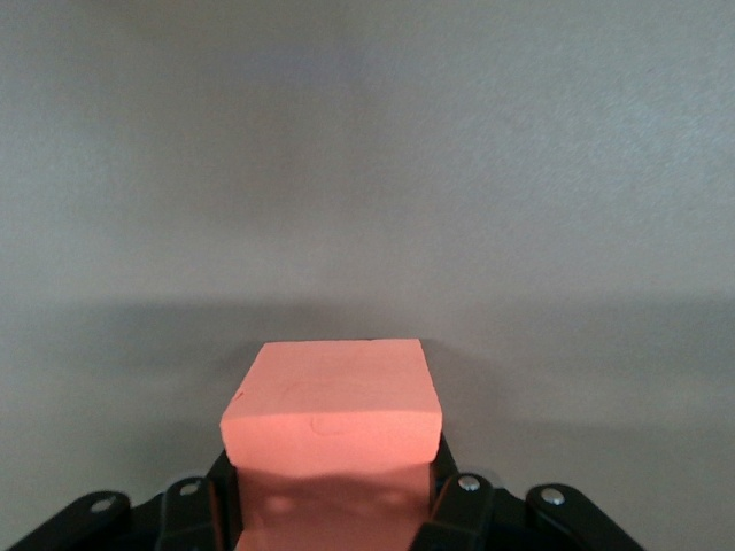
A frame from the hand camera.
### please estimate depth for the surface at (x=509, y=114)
17.6 cm

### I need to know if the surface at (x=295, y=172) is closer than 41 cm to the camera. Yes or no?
Yes

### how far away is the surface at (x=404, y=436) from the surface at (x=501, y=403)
7.8 cm

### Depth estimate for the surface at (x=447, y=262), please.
18.4 cm

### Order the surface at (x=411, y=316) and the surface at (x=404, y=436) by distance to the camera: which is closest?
The surface at (x=404, y=436)

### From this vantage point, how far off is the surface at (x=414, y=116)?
18.0 cm

